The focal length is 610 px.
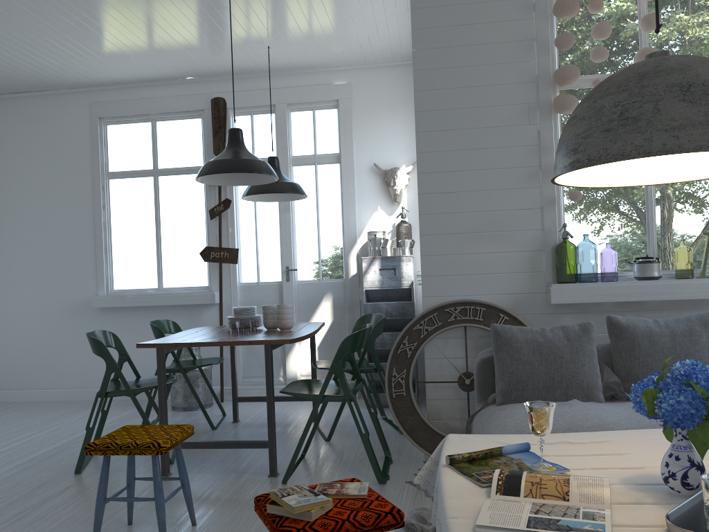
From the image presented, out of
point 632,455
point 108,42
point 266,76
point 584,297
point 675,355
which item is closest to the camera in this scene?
point 632,455

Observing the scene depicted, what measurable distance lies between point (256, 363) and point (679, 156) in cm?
569

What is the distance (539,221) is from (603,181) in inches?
93.0

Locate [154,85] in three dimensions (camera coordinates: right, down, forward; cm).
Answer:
(-232, -222, 712)

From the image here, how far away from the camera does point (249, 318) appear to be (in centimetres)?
501

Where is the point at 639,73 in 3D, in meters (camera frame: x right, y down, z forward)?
(0.73, -0.52, 1.57)

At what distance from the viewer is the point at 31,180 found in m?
7.31

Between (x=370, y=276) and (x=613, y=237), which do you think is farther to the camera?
(x=370, y=276)

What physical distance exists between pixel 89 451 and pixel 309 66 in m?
5.01

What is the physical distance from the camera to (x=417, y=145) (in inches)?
174

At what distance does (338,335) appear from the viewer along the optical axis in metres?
6.92

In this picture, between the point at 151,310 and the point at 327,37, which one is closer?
the point at 327,37

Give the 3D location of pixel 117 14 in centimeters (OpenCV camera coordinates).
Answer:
(-205, -227, 530)

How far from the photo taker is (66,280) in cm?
726

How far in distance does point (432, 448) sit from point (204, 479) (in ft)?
5.11

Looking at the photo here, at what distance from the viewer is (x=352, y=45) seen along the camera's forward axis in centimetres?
623

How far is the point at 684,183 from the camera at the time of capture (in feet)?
14.0

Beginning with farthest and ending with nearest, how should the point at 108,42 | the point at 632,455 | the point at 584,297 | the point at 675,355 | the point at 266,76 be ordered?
the point at 266,76, the point at 108,42, the point at 584,297, the point at 675,355, the point at 632,455

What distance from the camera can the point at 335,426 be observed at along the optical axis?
16.3ft

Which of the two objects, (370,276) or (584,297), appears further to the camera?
(370,276)

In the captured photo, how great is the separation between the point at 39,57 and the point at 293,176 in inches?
111

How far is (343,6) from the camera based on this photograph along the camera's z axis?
17.5 ft

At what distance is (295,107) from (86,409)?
4.06 meters
